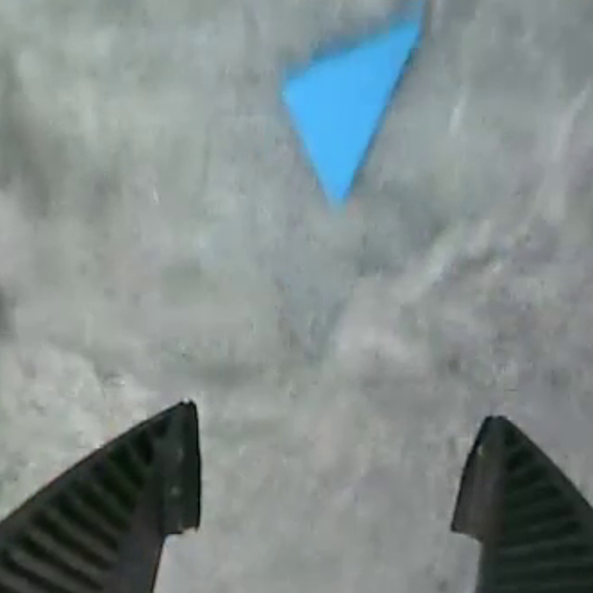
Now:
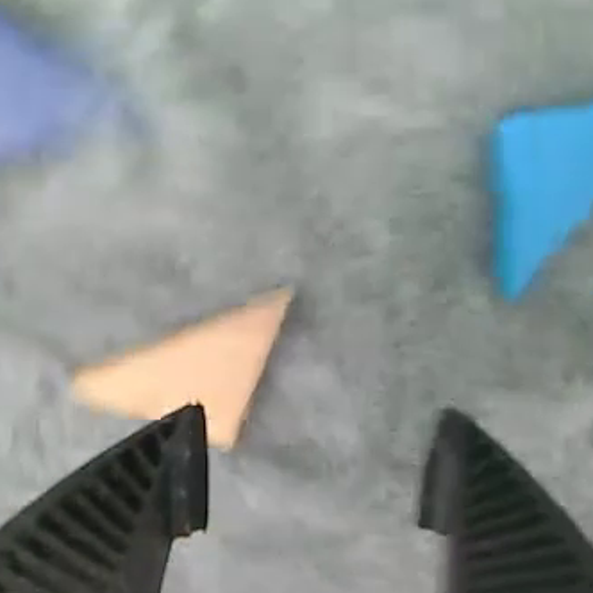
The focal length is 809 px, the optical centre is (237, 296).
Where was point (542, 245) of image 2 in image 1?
[347, 169]
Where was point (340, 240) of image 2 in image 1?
[200, 208]
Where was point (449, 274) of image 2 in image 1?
[292, 207]
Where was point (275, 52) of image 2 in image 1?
[100, 90]
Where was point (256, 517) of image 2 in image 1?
[217, 416]
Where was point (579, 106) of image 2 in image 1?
[342, 53]
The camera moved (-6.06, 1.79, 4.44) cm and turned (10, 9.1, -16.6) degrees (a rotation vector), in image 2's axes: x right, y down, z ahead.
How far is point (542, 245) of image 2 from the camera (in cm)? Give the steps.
Same point in image 1: (347, 169)
Lens distortion: small
With the camera's turn undone = (347, 169) rotated by (-10, -9.1, 16.6) degrees = (230, 328)
Disparity in x = 230 − 542 = -312 px
Pixels from centre = 230 − 237 = -7 px
Depth = (focal length × move right − pixels from centre × move ahead) / disparity = (809 × (-6.06) − (-7) × 4.44) / (-312) = (-4902.54 − (-31.08)) / (-312) = -4871.46 / (-312) = 15.6 cm
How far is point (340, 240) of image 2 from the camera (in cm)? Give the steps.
Same point in image 1: (200, 208)
Lens distortion: small
With the camera's turn undone = (200, 208) rotated by (-10, -9.1, 16.6) degrees = (78, 322)
Disparity in x = 78 − 340 = -262 px
Pixels from centre = 78 − 237 = -159 px
Depth = (focal length × move right − pixels from centre × move ahead) / disparity = (809 × (-6.06) − (-159) × 4.44) / (-262) = (-4902.54 − (-705.96)) / (-262) = -4196.58 / (-262) = 16.0 cm
